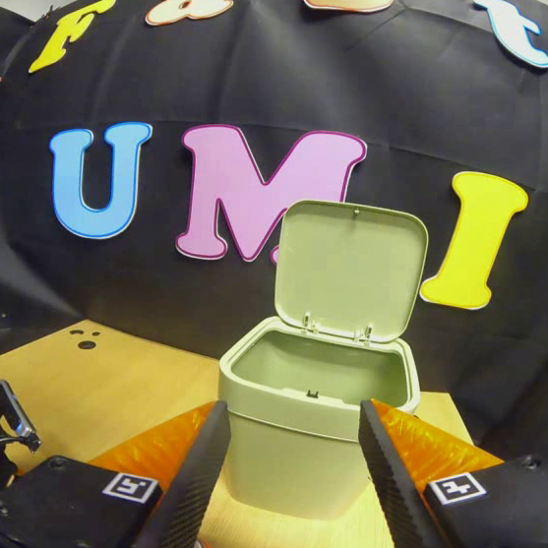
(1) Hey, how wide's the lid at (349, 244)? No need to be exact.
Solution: 19 cm
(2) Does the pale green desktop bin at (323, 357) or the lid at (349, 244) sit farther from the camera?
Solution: the pale green desktop bin
